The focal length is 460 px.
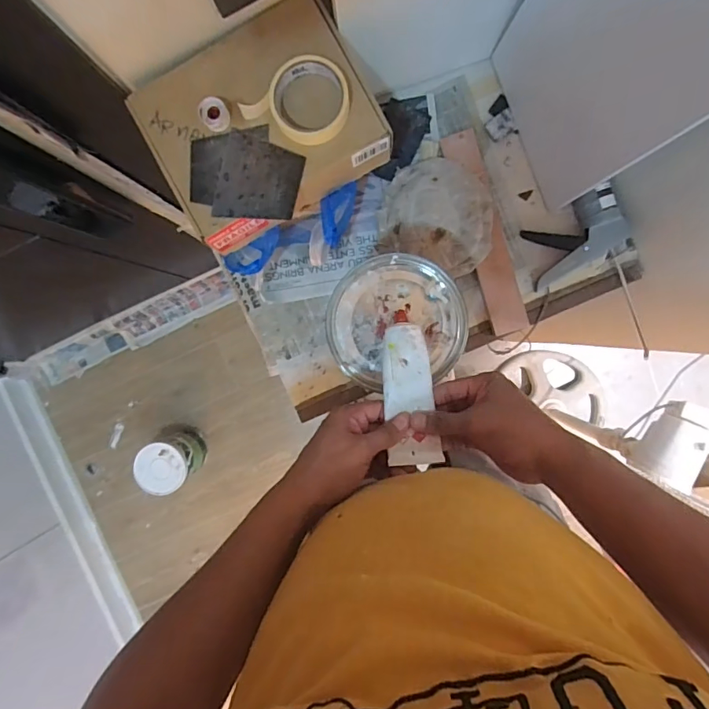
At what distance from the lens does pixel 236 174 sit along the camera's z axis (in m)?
0.570

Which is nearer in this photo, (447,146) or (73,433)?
(447,146)

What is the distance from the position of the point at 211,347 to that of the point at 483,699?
66.22 inches

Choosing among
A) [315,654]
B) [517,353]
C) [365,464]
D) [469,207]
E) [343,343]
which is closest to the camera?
[315,654]

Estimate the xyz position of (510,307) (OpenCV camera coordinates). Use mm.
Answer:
(239, -72, 709)

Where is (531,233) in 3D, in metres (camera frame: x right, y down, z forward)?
(0.276, -0.188, 0.719)

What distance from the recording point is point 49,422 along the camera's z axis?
1.786m

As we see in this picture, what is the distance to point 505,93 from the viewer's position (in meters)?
0.704

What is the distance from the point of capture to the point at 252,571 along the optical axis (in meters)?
0.368

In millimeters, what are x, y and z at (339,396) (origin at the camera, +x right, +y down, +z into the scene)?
(-25, 69, 759)

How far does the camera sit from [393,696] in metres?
0.236

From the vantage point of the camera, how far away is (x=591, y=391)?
1.665 m

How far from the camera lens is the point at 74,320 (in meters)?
1.733

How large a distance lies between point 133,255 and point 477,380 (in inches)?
54.05

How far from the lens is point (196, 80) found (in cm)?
57.7

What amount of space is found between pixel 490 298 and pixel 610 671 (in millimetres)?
557

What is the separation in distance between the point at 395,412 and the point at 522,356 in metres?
1.377

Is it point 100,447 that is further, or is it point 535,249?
point 100,447

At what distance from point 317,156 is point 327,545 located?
453mm

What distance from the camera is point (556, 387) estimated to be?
66.02 inches

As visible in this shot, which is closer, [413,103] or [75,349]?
[413,103]

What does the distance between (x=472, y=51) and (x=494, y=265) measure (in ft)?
1.085

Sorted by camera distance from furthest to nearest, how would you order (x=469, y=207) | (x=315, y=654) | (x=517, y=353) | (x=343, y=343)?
(x=517, y=353)
(x=469, y=207)
(x=343, y=343)
(x=315, y=654)
